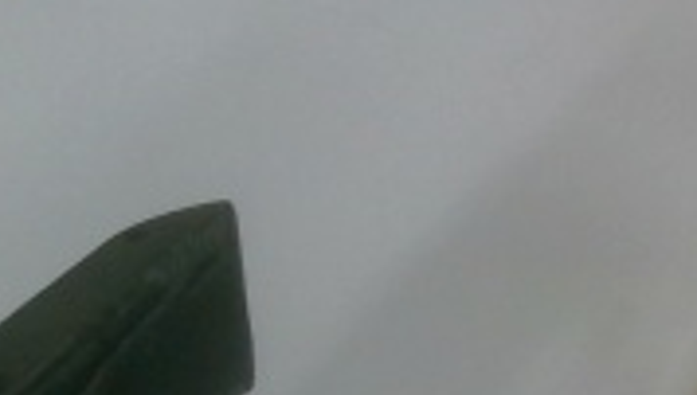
Q: Determine whether point (624, 185) is located at a distance greater than 0.4 m from the camera.
A: No
Q: depth from camera for point (577, 342)
Report lengths in m. Number only.
A: 0.207
Q: Next, the distance between point (624, 185) and point (577, 342). Report lengths in m. Number only.
A: 0.051
Q: How far apart are point (409, 127) and point (299, 123) in real space, point to point? Report lengths in m. Number only.
A: 0.031
Q: How far does the camera sit from point (307, 385)? Report lengths in m. Number only.
A: 0.208
Q: How far does point (573, 389) lie from the point of view of this shot? Report lengths in m. Number only.
A: 0.201
Q: Distance of point (409, 127) from the lens? Report lengths in m. Number only.
A: 0.248
